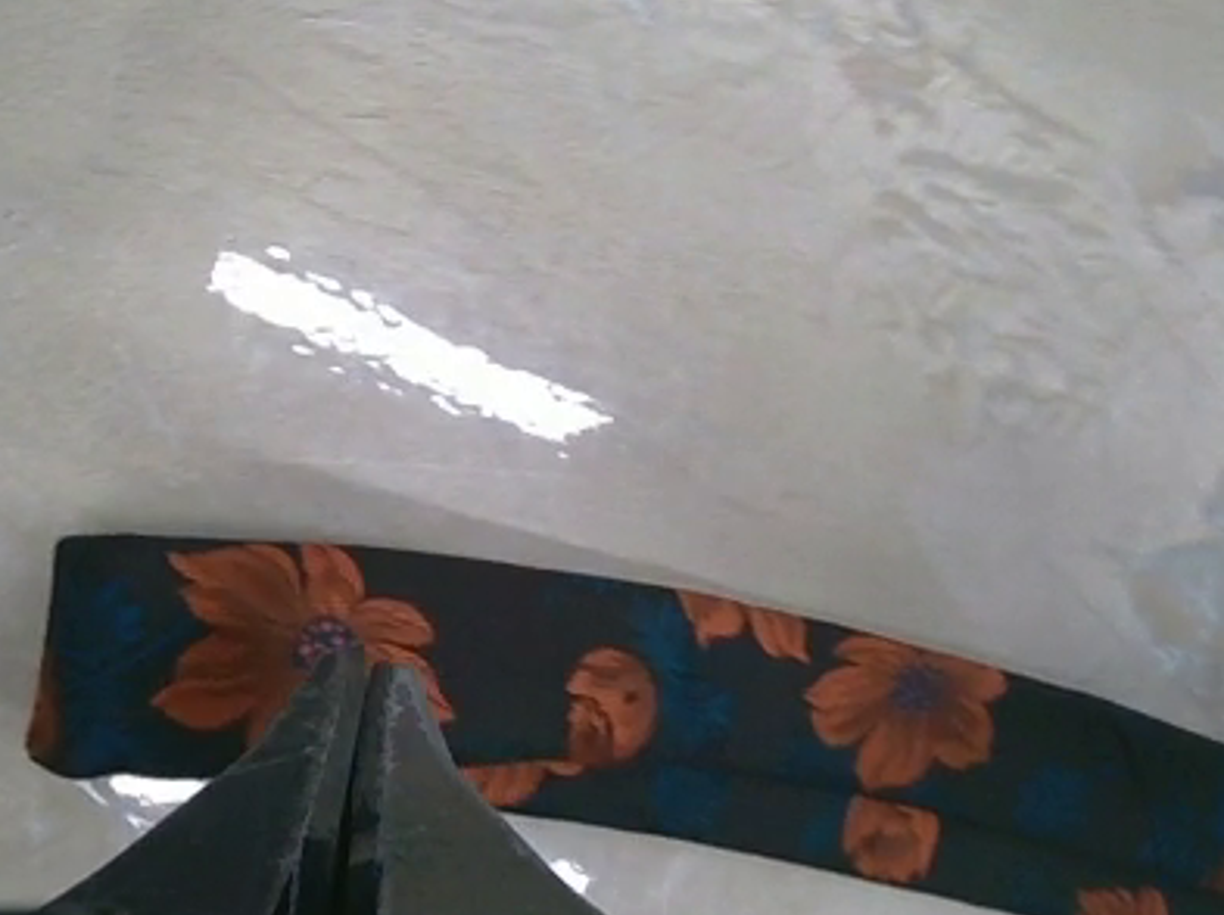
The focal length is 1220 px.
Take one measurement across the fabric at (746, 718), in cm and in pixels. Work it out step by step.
True span ≈ 4.5 cm
Edge pixels: (723, 844), (767, 612)
Apparent span = √((767 - 723)² + (844 - 612)²) = 236 px
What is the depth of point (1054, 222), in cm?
24.6
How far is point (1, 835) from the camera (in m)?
0.196
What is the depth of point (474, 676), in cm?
20.0
